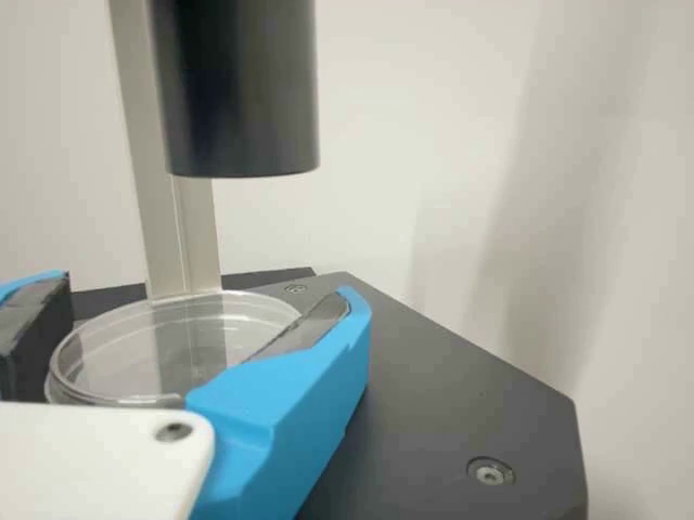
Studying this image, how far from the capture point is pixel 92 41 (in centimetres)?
67.1

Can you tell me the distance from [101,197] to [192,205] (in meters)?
0.59

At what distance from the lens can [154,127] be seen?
23.9cm

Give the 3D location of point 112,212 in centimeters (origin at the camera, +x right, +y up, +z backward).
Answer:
(-38.3, 7.5, -77.5)

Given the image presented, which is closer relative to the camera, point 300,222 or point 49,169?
point 300,222

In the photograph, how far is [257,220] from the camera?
0.68 m

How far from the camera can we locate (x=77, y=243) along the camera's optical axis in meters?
0.72

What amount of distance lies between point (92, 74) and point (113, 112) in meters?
0.06

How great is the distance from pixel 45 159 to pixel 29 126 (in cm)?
5.0

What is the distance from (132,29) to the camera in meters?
0.22

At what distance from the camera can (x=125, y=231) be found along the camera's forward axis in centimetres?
74.5

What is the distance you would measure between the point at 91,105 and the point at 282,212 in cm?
34.1

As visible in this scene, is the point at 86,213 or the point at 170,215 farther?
the point at 86,213

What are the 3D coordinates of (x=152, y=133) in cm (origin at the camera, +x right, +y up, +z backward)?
(-9.8, 6.3, -24.0)

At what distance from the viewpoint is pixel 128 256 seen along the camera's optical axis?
68.3 centimetres

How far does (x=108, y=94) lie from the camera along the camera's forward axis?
70.3cm

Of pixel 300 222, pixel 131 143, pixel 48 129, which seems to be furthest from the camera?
pixel 48 129
